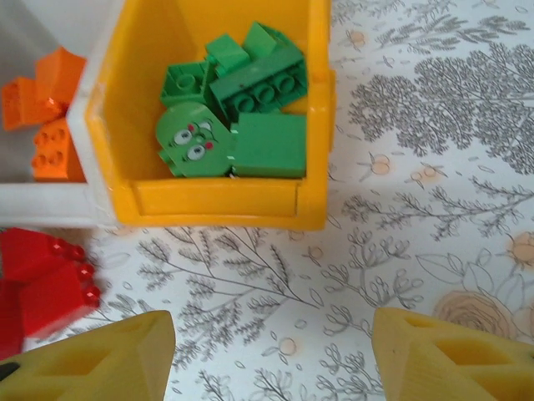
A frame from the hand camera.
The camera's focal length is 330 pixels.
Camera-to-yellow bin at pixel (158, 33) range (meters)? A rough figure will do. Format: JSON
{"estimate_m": 0.22}
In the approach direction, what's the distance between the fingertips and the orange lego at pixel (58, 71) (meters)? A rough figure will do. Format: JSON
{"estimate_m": 0.16}
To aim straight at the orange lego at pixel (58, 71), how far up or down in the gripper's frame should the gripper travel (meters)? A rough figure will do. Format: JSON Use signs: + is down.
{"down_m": -0.06}
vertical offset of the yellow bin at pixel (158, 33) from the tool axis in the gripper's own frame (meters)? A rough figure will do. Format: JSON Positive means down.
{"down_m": -0.08}
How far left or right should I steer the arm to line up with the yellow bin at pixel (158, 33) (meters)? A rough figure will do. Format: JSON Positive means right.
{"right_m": -0.07}
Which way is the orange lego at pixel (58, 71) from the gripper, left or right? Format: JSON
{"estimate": "left"}
